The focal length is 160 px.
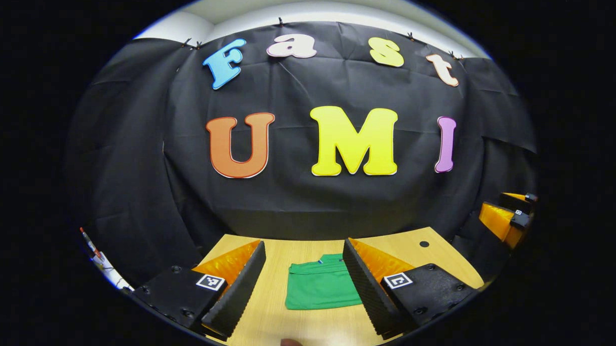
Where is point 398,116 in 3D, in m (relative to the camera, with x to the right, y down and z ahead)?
(0.362, -0.262, 0.536)

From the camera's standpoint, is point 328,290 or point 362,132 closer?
point 328,290

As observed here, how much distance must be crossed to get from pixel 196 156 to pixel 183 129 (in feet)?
0.556

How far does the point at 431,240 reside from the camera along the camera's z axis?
517mm

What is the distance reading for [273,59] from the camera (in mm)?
536

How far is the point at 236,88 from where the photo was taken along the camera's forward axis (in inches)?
22.33

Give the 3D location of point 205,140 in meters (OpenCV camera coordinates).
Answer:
(-0.460, -0.170, 0.602)

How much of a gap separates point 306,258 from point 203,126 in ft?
2.574

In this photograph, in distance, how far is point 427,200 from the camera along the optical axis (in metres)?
0.594

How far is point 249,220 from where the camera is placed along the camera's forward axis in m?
0.643

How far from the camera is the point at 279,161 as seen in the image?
59.4 cm

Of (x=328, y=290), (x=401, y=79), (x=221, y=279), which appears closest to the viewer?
(x=221, y=279)

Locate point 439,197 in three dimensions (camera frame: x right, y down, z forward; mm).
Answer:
(655, 129, 590)

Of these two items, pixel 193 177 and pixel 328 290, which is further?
pixel 193 177

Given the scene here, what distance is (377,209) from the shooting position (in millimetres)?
608

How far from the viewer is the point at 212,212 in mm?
645

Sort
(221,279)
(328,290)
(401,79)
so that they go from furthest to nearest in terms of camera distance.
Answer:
(401,79), (328,290), (221,279)

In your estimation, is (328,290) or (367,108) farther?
(367,108)

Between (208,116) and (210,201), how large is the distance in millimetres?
439

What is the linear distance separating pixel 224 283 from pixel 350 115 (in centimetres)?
61.5

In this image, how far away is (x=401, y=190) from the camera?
58.2 cm

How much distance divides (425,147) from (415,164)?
0.102 metres

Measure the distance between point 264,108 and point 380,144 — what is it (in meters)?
0.476
